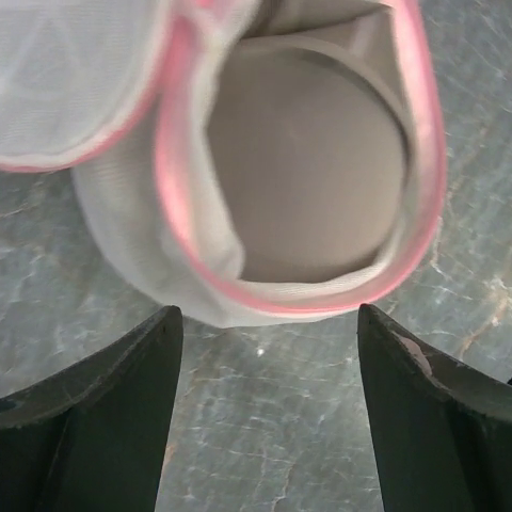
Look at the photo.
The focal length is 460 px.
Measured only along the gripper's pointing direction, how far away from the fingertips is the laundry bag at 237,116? 9.1cm
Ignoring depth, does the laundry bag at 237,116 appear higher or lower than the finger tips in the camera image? higher
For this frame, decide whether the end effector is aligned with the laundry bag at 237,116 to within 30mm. yes
